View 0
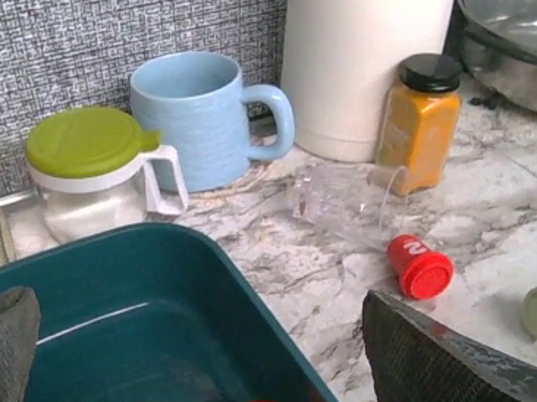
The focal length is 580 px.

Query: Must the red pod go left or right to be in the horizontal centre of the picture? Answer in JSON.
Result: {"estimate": "left"}
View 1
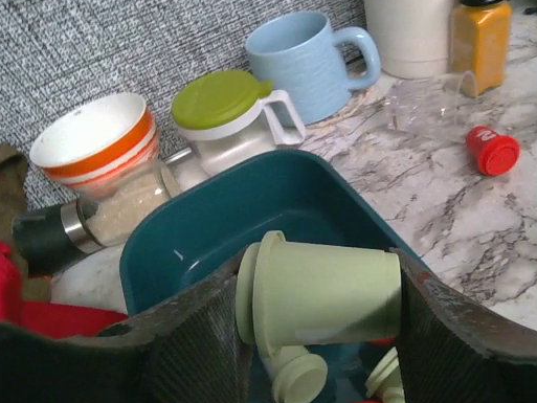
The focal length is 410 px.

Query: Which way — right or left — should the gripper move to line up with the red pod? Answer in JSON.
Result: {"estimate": "right"}
